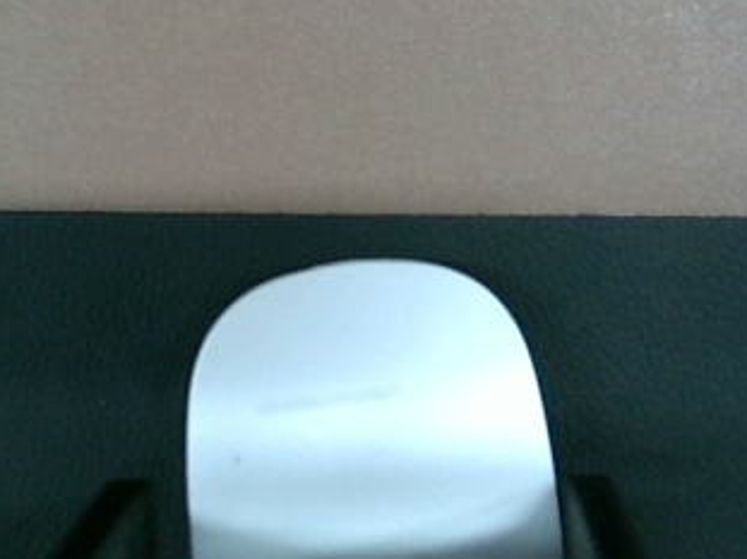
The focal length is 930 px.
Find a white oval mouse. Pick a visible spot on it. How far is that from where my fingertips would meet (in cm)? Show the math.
Where the fingertips would meet: at (362, 513), depth ≈ 16.4 cm
White oval mouse: at (366, 406), depth ≈ 14.9 cm
Ahead = object depth - fingertip depth = 14.9 - 16.4 = -1.5 cm
Right of the fingertips ≈ 0.2 cm
Down from the fingertips ≈ -2.3 cm
Total distance = √(ahead² + right² + down²) = √((-1.5)² + 0.2² + (-2.3)²) = 2.8 cm
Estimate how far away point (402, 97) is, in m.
0.163
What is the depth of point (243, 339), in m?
0.150
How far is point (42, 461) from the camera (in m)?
0.164
